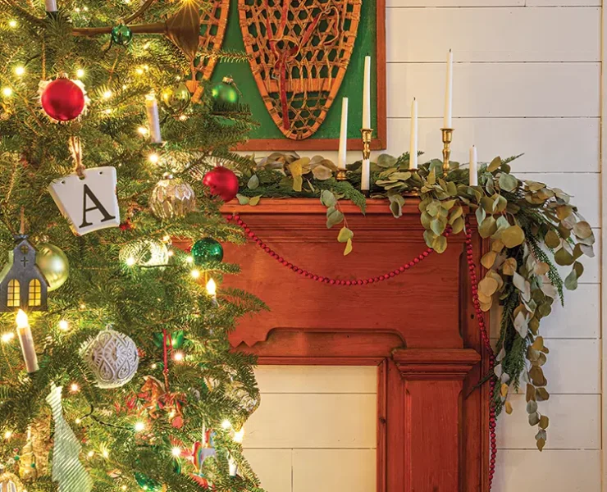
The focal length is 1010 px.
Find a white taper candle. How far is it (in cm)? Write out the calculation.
Pixel: (449, 93)
Edges: (447, 127), (449, 49)
Apparent size = sqrt((449 - 447)**2 + (127 - 49)**2) = 78 px
Real size ~ 21.5 cm
Depth = focal length * real size / apparent size = 1010 * 21.5 / 78 = 278.4 cm
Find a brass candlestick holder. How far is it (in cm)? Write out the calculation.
Pixel: (366, 157)
Edges: (364, 195), (367, 128)
Apparent size = sqrt((367 - 364)**2 + (195 - 128)**2) = 67 px
Real size ~ 18.5 cm
Depth = focal length * real size / apparent size = 1010 * 18.5 / 67 = 278.9 cm
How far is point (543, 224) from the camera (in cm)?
281.7
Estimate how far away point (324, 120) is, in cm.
299.3
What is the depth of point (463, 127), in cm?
299.1
